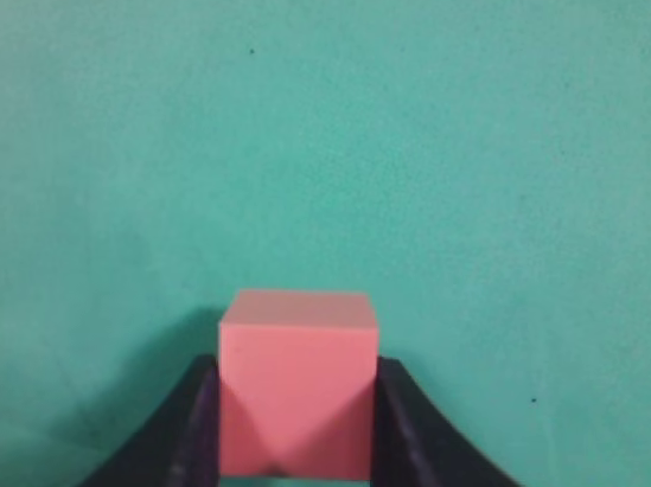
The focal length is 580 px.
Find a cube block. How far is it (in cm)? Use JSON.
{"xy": [298, 350], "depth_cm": 11.6}
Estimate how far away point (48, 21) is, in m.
0.164
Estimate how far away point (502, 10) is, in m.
0.181
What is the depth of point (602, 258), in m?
0.184
